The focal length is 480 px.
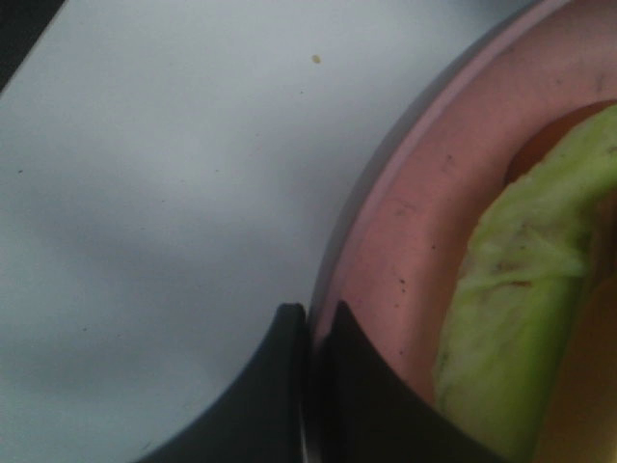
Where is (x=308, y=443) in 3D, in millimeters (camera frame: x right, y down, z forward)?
(0, 49, 102)

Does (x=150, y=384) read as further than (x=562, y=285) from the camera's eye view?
Yes

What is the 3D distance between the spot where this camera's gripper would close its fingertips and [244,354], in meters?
0.143

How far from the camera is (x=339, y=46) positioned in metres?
0.218

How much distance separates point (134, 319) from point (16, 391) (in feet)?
0.194

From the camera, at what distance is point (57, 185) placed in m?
0.199

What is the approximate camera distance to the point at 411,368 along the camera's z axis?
0.435 feet

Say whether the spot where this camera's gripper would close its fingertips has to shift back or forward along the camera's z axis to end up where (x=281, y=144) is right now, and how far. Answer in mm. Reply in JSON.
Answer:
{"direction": "forward", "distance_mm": 104}

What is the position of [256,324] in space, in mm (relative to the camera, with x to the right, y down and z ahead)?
(-27, 58, 250)

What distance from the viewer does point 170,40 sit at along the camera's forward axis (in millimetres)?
196

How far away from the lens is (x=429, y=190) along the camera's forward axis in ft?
0.399

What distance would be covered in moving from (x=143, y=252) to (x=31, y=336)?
0.196 ft

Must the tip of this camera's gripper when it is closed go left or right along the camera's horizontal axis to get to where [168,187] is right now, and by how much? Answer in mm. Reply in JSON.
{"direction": "left", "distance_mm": 62}

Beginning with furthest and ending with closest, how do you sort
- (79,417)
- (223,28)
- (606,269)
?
(79,417)
(223,28)
(606,269)

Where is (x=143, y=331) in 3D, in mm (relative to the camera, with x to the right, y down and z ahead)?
(-79, 56, 231)

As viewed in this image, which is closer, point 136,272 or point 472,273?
point 472,273

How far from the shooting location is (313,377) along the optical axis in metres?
0.102

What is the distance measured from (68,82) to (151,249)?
0.253 ft

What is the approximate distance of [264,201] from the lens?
0.230 meters

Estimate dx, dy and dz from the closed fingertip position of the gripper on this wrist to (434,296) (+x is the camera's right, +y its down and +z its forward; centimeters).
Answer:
(3.4, -0.9, 0.9)

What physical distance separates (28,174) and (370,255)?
15.0 cm

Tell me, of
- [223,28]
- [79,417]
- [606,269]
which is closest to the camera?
[606,269]

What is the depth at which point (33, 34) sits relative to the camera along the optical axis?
0.181 meters

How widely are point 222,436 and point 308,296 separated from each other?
19.0cm

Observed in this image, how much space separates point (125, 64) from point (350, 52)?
9.7 centimetres

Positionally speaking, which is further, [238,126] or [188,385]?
[188,385]

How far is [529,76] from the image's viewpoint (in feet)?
0.391
